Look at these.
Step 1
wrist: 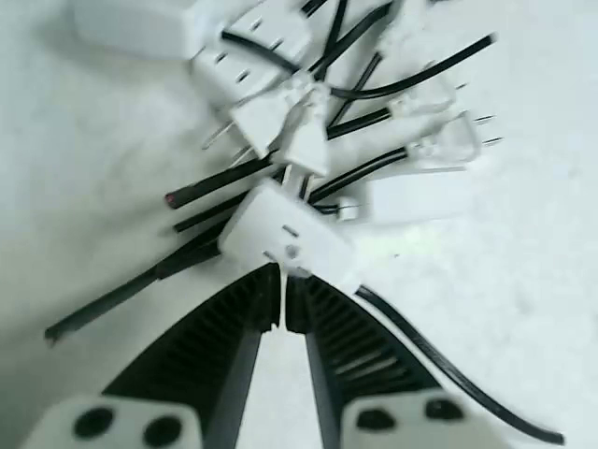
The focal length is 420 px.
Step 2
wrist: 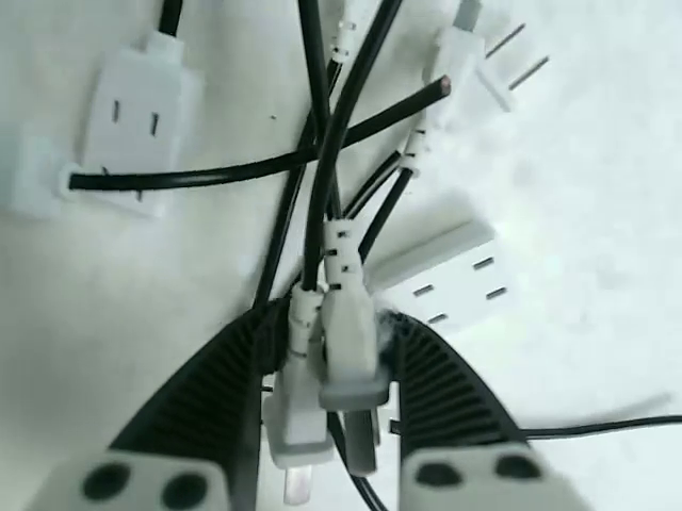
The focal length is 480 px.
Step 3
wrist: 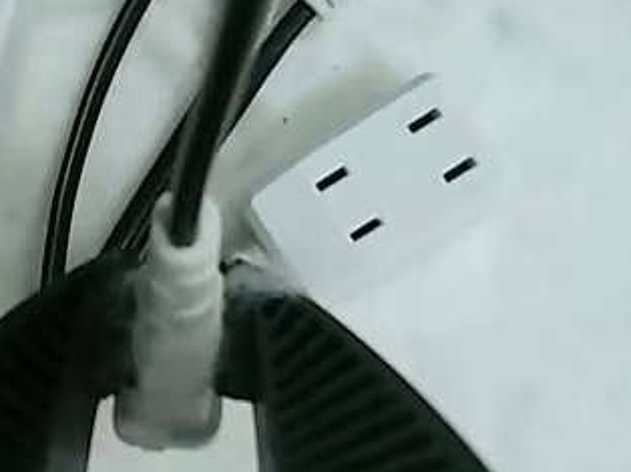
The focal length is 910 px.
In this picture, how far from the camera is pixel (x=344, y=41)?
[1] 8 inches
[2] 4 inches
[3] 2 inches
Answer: 1
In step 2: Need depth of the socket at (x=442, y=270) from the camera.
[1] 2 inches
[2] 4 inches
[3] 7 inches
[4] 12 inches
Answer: 3
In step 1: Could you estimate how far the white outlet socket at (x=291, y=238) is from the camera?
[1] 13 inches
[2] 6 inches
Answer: 2
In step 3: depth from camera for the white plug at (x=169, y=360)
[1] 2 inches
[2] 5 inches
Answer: 2
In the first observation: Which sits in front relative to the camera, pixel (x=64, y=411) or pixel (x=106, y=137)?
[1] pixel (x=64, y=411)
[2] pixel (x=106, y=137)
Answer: 1
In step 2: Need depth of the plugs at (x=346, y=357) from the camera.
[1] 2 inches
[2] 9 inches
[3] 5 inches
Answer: 3
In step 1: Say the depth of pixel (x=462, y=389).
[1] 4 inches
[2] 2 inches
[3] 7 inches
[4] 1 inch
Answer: 3
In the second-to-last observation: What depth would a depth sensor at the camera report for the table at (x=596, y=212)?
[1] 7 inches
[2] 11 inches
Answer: 1
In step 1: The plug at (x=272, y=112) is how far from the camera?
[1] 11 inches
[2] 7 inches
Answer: 2
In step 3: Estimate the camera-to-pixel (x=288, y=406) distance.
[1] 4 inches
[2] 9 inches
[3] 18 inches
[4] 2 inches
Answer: 1
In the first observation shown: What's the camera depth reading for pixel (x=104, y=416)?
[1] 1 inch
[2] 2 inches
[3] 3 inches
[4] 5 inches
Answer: 3
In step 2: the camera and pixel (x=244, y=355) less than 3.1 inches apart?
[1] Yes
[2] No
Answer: 2
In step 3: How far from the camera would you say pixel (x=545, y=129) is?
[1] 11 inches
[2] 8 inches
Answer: 2
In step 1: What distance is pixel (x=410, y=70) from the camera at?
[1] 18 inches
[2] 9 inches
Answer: 2
